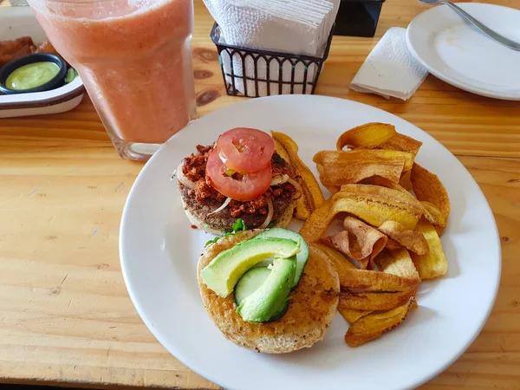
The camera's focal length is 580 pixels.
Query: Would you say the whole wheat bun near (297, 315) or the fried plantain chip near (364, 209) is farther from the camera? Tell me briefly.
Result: The farther one is the fried plantain chip.
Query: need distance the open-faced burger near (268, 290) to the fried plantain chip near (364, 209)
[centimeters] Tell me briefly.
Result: I'd say 12.0 cm.
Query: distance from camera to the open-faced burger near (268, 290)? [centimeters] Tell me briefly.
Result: Depth: 37.8 cm.
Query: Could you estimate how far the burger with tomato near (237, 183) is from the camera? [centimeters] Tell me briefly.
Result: 45.0 cm, roughly.
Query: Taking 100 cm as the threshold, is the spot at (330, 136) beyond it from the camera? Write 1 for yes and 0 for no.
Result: 0
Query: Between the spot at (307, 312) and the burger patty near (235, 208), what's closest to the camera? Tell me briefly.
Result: I'd say the spot at (307, 312).
